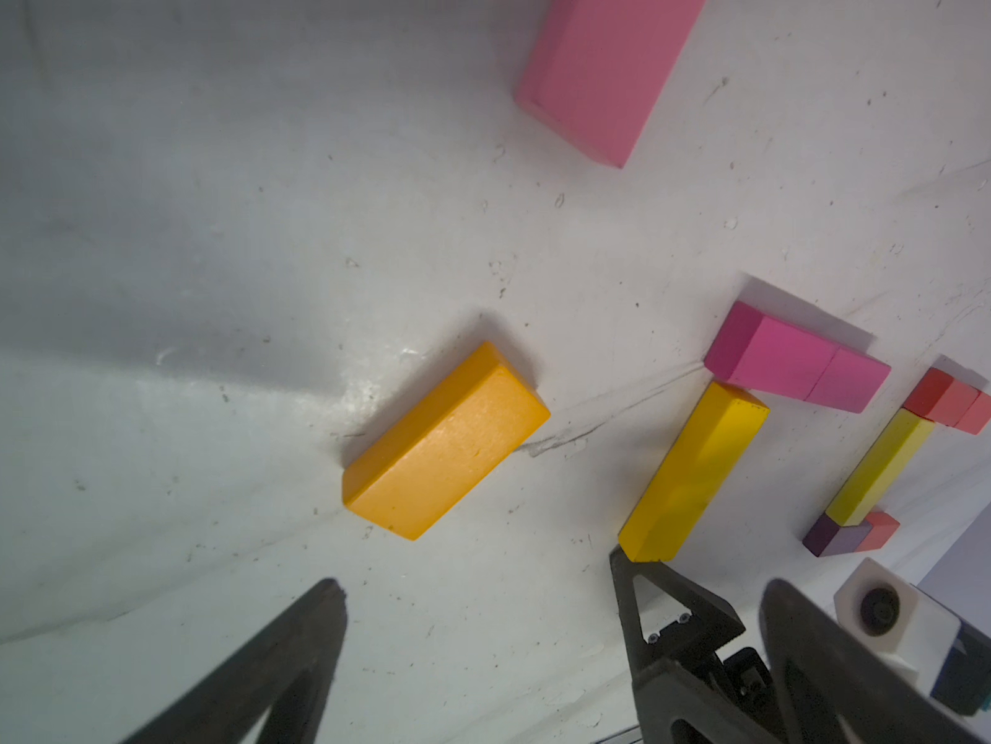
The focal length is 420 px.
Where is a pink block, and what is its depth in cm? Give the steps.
Location: (611, 44)
Edge pixels: (542, 28), (663, 86)
Size in the image = sqrt((663 - 542)^2 + (86 - 28)^2) = 134 px
True size ≈ 3.0 cm
Depth = focal length * true size / size in the image = 420 * 3.0 / 134 = 9.4 cm
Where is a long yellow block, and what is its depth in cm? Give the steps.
Location: (908, 429)
Edge pixels: (836, 523), (918, 416)
Size in the image = sqrt((918 - 836)^2 + (523 - 416)^2) = 135 px
True size ≈ 8.9 cm
Depth = focal length * true size / size in the image = 420 * 8.9 / 135 = 27.7 cm
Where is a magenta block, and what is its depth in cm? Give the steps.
Location: (763, 354)
Edge pixels: (755, 390), (784, 322)
Size in the image = sqrt((784 - 755)^2 + (390 - 322)^2) = 74 px
True size ≈ 2.8 cm
Depth = focal length * true size / size in the image = 420 * 2.8 / 74 = 15.9 cm
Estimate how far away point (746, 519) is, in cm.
26.4
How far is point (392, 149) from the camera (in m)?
0.096
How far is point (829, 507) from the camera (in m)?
0.311
